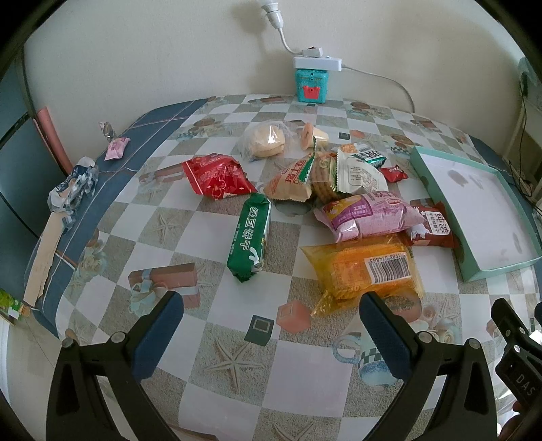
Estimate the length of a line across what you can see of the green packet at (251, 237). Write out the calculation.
True size ≈ 2.8 cm
Edge pixels: (234, 233), (265, 241)
Size in the image = √((265 - 234)² + (241 - 233)²) = 32 px
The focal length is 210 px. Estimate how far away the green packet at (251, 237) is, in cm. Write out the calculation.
Distance from the camera = focal length · true size / size in the image = 210 · 2.8 / 32 = 18.4 cm
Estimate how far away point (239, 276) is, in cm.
17.8
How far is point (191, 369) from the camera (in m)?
0.146
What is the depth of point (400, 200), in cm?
17.2
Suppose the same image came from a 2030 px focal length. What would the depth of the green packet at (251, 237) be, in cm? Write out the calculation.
Distance from the camera = focal length · true size / size in the image = 2030 · 2.8 / 32 = 177.6 cm
